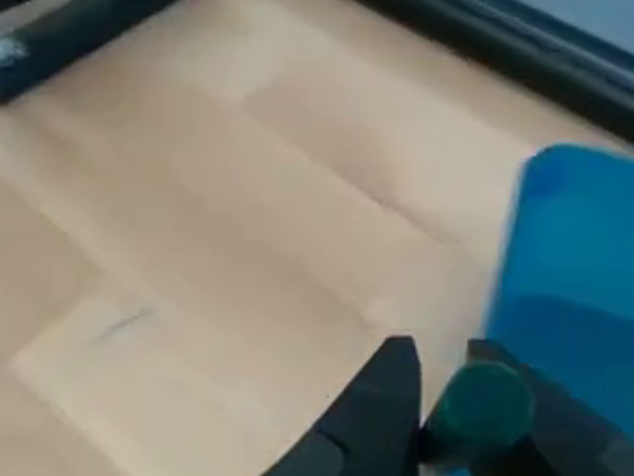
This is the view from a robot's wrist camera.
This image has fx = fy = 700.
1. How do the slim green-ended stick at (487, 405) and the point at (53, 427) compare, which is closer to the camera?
the slim green-ended stick at (487, 405)
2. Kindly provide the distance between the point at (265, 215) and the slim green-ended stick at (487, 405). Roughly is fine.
8 inches
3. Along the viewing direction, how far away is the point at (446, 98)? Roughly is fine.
13 inches
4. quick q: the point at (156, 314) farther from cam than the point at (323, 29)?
no
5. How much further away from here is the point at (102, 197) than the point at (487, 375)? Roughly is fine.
8 inches
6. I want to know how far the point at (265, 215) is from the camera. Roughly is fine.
11 inches
